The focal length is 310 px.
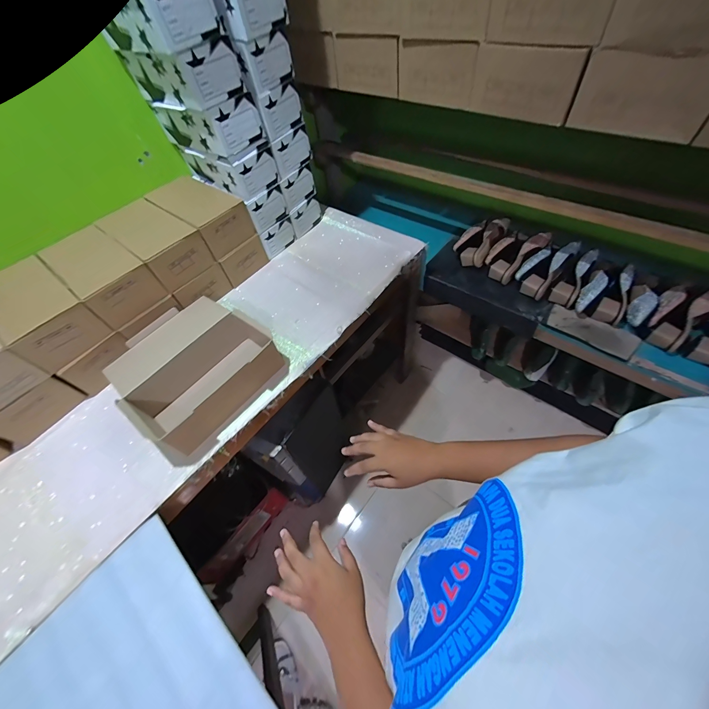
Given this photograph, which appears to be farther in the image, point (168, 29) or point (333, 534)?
point (333, 534)

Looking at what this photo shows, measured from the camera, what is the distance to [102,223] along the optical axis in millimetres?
790

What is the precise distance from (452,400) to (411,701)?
1.40 m

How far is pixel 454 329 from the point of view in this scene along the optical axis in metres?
1.37

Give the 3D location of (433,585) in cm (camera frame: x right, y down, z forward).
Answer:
(6.0, 17.5, 23.4)

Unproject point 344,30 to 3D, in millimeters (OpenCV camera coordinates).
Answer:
(-23, -770, 734)

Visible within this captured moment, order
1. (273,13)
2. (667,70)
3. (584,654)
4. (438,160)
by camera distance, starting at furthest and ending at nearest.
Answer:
(438,160), (273,13), (667,70), (584,654)

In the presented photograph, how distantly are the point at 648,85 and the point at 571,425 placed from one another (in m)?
1.18

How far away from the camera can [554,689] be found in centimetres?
14.1

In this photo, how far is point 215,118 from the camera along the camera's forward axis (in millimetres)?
652

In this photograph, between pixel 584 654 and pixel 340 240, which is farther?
pixel 340 240

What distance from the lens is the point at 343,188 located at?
52.24 inches

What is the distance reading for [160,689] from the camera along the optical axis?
425 millimetres

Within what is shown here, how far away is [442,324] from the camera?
4.537 ft

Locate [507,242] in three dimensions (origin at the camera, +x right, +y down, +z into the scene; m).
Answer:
(0.467, -0.341, 0.940)

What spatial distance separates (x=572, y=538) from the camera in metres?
0.18

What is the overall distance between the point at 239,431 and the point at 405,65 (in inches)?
35.25

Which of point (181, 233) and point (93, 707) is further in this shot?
point (181, 233)

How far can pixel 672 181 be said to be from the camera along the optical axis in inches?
28.61

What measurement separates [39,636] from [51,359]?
473 millimetres

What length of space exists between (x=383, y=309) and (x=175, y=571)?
3.019 ft

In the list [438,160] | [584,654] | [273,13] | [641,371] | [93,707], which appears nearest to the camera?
[584,654]

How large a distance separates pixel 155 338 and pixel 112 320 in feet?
0.35
